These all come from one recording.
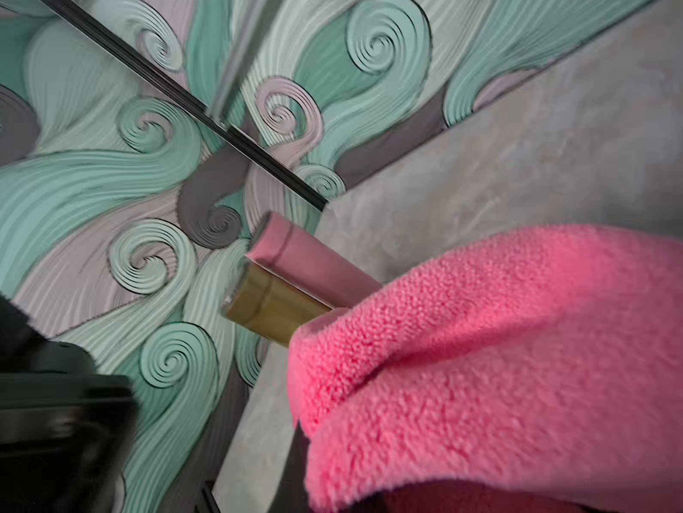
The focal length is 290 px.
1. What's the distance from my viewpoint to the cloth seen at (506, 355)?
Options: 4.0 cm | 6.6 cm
6.6 cm
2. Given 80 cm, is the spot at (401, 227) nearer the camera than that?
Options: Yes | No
Yes
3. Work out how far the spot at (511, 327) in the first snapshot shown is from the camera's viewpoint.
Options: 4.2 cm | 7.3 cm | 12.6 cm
7.3 cm
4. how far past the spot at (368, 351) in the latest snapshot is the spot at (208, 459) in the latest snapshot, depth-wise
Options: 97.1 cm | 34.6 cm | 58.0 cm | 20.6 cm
58.0 cm
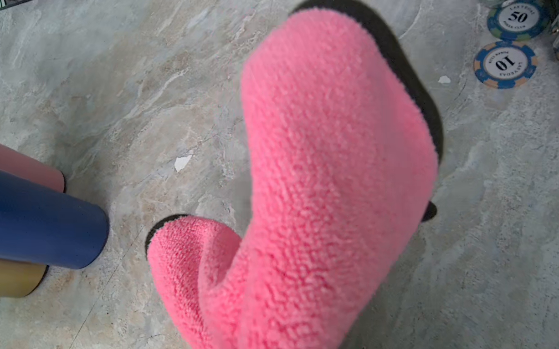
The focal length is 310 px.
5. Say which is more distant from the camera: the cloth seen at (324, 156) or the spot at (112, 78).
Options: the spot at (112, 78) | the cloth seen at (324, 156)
the spot at (112, 78)
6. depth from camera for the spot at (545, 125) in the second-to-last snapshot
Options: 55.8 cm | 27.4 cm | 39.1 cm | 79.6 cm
39.1 cm
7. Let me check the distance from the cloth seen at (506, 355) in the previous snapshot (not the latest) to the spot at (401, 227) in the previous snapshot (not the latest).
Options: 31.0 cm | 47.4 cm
47.4 cm
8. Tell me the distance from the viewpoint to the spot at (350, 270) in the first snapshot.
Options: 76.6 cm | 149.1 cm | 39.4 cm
39.4 cm
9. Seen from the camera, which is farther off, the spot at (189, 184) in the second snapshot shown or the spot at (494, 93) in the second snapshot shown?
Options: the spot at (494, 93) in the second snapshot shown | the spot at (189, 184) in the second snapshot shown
the spot at (189, 184) in the second snapshot shown
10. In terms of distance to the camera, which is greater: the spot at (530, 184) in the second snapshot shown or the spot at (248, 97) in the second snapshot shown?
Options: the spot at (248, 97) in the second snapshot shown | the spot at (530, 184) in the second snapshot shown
the spot at (530, 184) in the second snapshot shown
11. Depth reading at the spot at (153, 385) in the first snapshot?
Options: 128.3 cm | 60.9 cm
60.9 cm
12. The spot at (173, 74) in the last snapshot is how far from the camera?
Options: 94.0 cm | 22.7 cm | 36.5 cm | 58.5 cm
36.5 cm
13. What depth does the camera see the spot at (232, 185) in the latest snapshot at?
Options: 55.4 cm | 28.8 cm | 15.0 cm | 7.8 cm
28.8 cm
